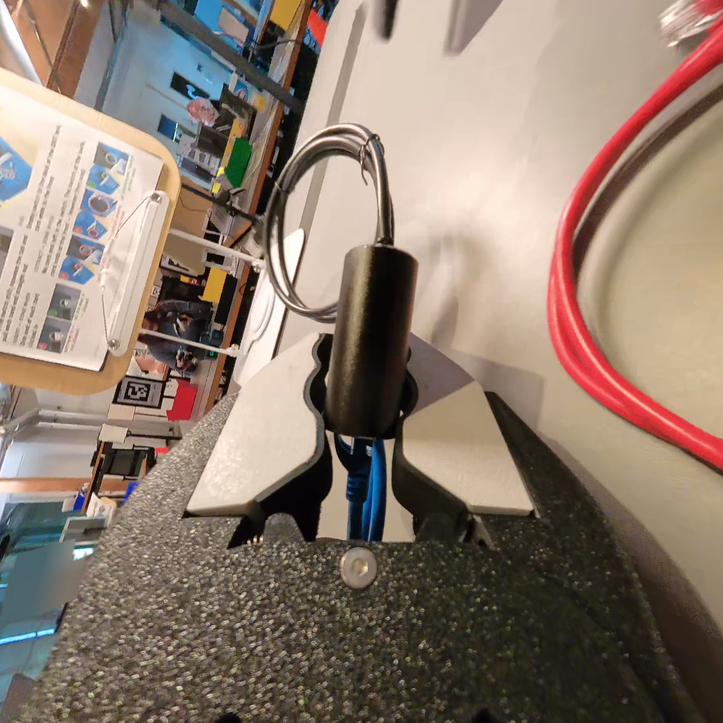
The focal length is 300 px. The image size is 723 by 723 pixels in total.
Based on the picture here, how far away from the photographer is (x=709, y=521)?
0.263 ft

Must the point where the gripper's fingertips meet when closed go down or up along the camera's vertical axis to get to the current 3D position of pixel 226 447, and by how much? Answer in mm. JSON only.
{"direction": "down", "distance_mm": 32}

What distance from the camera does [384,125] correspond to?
0.285 m

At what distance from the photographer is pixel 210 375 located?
157.0cm

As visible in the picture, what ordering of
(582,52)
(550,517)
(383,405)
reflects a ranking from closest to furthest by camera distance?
(550,517) < (383,405) < (582,52)

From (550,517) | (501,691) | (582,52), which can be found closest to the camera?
(501,691)

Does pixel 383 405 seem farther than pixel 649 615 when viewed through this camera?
Yes

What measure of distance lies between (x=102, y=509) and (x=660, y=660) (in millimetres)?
4964

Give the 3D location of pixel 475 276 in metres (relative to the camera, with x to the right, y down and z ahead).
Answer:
(0.060, -0.045, 0.161)

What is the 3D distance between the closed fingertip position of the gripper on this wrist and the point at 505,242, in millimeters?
87

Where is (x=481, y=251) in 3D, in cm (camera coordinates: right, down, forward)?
(6.4, -5.8, 16.1)

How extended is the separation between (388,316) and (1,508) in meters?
8.076

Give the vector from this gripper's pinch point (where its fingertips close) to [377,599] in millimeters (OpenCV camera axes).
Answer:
(3, 46, -97)

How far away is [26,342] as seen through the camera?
35.6cm

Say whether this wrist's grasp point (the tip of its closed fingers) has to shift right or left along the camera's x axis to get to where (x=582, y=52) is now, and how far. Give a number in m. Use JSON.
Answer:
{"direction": "right", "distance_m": 0.102}

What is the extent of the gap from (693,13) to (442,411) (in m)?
0.159

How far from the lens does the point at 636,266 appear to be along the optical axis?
0.105 m

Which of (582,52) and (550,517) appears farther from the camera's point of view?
(582,52)

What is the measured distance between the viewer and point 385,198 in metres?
0.132

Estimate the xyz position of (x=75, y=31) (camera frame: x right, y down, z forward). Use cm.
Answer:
(-420.4, -485.1, 445.3)

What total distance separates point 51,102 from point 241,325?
4.235 feet

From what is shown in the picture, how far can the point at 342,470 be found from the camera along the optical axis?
0.213 metres

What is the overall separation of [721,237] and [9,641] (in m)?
7.817

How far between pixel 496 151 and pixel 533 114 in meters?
0.021

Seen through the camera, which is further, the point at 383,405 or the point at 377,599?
the point at 383,405

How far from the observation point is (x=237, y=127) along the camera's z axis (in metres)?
1.840

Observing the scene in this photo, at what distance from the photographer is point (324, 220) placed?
35.2 centimetres
